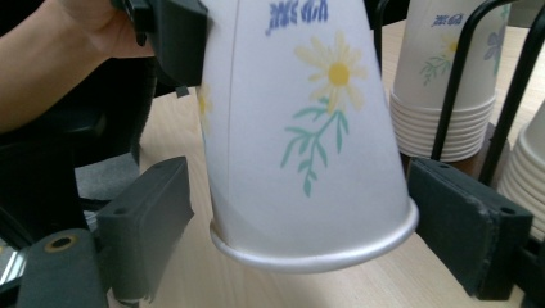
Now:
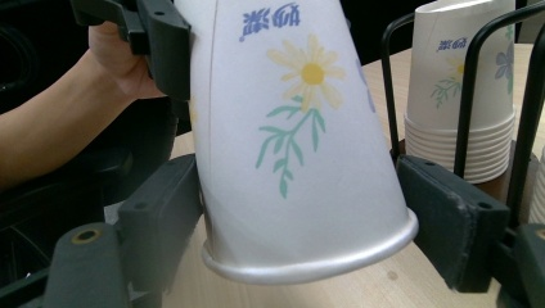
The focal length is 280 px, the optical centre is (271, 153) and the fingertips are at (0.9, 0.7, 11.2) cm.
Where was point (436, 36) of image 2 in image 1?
[433, 9]
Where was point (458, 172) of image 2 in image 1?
[436, 150]
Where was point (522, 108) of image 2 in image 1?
[507, 91]
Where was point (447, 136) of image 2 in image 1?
[431, 115]
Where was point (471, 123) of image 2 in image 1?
[455, 103]
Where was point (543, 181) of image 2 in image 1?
[514, 163]
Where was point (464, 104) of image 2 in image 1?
[452, 84]
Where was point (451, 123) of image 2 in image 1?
[436, 102]
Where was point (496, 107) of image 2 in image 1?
[481, 88]
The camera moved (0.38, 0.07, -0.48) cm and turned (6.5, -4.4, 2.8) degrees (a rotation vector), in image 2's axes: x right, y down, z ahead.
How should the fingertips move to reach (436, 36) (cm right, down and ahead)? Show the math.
Match in image 1: (433, 9)
Lens distortion: small
Without the rotation = (433, 9) rotated by (-6.5, 4.4, -2.8) degrees = (447, 33)
Parallax in x = 447 - 436 = 11 px
Pixels from centre = 447 - 271 = 176 px
Depth = (focal length · move right - pixels from centre · move ahead) / parallax = (280 · 0.38 - 176 · (-0.48)) / 11 = (106.4 - (-84.48)) / 11 = 190.88 / 11 = 17.4 cm
Right of the camera = (x - centre x) · depth / focal length = (436 - 271) · 17.4 / 280 = 10.3 cm
Down from the camera = (y - centre y) · depth / focal length = (36 - 153) · 17.4 / 280 = -7.3 cm
From the fingertips = (right, down, depth) - fingertips = (10.3, -7.3, 17.4) - (0.9, 0.7, 11.2) = (9.4, -8.0, 6.2) cm
Would the fingertips close on that exact spot? no
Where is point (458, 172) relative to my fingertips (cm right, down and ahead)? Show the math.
Match in image 1: (436, 150)
Lens distortion: small
Without the rotation = (436, 150) rotated by (-6.5, 4.4, -2.8) degrees = (468, 173)
Parallax in x = 468 - 458 = 10 px
Pixels from centre = 468 - 271 = 197 px
Depth = (focal length · move right - pixels from centre · move ahead) / parallax = (280 · 0.38 - 197 · (-0.48)) / 10 = (106.4 - (-94.56)) / 10 = 200.96 / 10 = 20.1 cm
Right of the camera = (x - centre x) · depth / focal length = (458 - 271) · 20.1 / 280 = 13.4 cm
Down from the camera = (y - centre y) · depth / focal length = (172 - 153) · 20.1 / 280 = 1.4 cm
From the fingertips = (right, down, depth) - fingertips = (13.4, 1.4, 20.1) - (0.9, 0.7, 11.2) = (12.5, 0.7, 8.9) cm
Would the fingertips close on that exact spot? no
